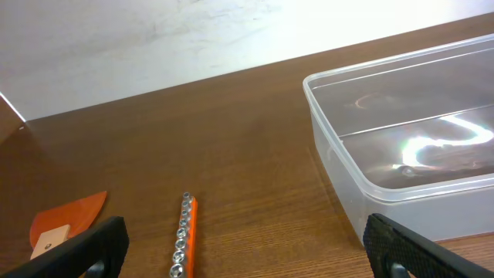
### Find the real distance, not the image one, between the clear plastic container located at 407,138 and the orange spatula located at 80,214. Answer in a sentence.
It comes to 45.1 centimetres.

